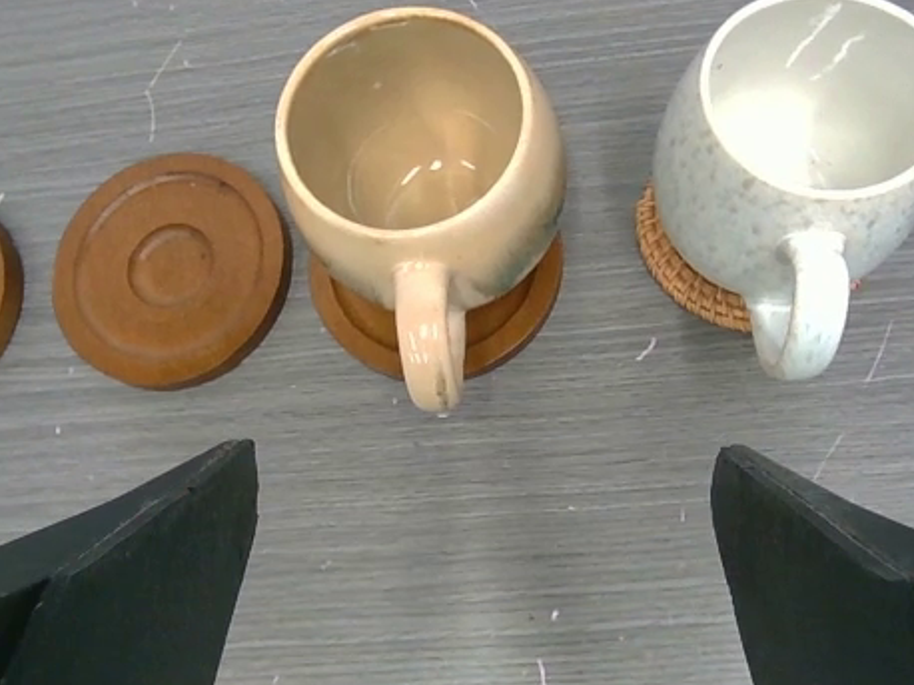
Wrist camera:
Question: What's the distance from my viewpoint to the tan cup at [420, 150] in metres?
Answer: 0.312

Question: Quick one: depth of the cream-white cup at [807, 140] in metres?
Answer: 0.303

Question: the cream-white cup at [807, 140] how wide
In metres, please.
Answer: 0.087

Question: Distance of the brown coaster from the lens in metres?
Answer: 0.322

